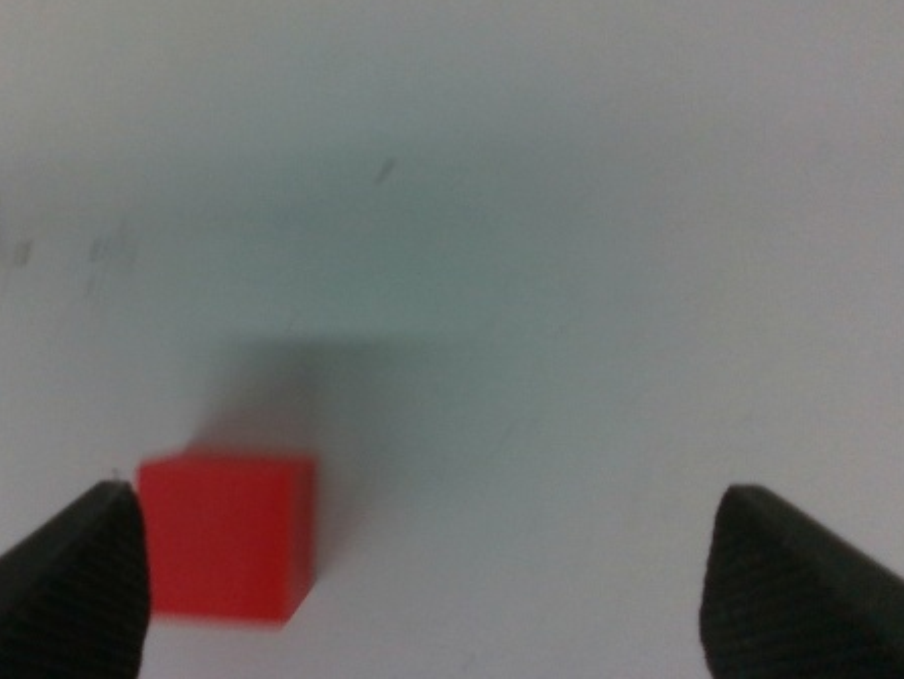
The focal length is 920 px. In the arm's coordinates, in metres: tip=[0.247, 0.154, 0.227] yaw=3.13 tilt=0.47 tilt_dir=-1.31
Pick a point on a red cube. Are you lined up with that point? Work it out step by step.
Red cube: pixel (224, 499)
Spot straight below the gripper: (472, 453)
Gap right in the image ≈ -0.077 m
Gap up in the image ≈ -0.013 m
Image right, in the arm's axes = (cos(yaw), sin(yaw)) = (cos(3.13), sin(3.13)) = (-1.000, 0.012)
Image up, in the arm's axes = (-sin(yaw), cos(yaw)) = (-0.012, -1.000)
Move = gap right × image right + gap up × image up = -0.077 × (-1.000, 0.012) + (-0.013) × (-0.012, -1.000) = (0.077, 0.012) m
New position = tip + move = (0.247, 0.154) + (0.077, 0.012) = (0.324, 0.166) m
Distance to move = √(0.077² + 0.012²) = 0.078 m
Lined up (within 0.02 m)? 0.078 ≥ 0.02, so no
